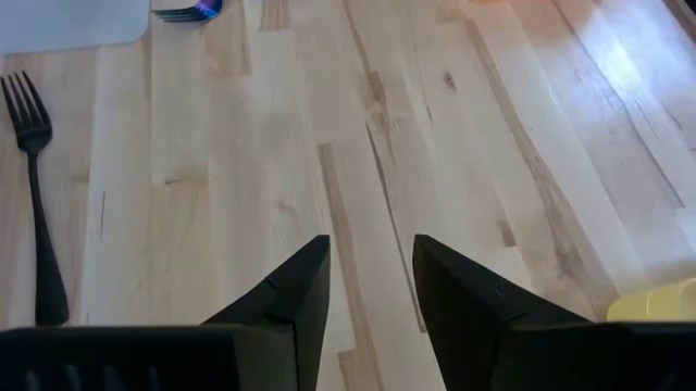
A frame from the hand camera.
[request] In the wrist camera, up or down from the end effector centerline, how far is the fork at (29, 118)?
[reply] 0.013 m up
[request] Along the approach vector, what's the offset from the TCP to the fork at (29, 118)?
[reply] Approximately 0.192 m
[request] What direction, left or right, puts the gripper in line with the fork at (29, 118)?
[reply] Left
